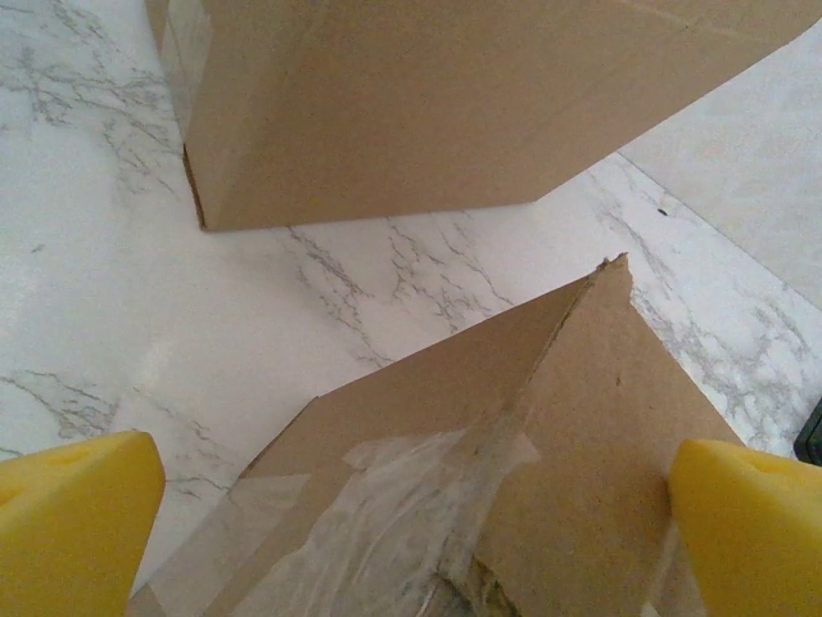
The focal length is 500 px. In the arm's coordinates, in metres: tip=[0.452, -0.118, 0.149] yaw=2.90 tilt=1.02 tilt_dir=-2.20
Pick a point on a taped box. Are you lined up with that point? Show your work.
Taped box: at (483, 476)
Spot straight below the gripper: (414, 463)
Offset right in the picture ≈ 0.002 m
Offset up in the picture ≈ -0.004 m
Picture right, in the arm's axes = (cos(yaw), sin(yaw)) = (cos(2.90), sin(2.90)) = (-0.971, 0.239)
Picture up, in the arm's axes = (-sin(yaw), cos(yaw)) = (-0.239, -0.971)
Move = offset right × picture right + offset up × picture up = 0.002 × (-0.971, 0.239) + (-0.004) × (-0.239, -0.971) = (-0.001, 0.004) m
New position = tip + move = (0.452, -0.118) + (-0.001, 0.004) = (0.451, -0.114) m
Length of the move = √((-0.001)² + 0.004²) = 0.004 m
Lined up (within 0.02 m)? 0.004 < 0.02, so yes
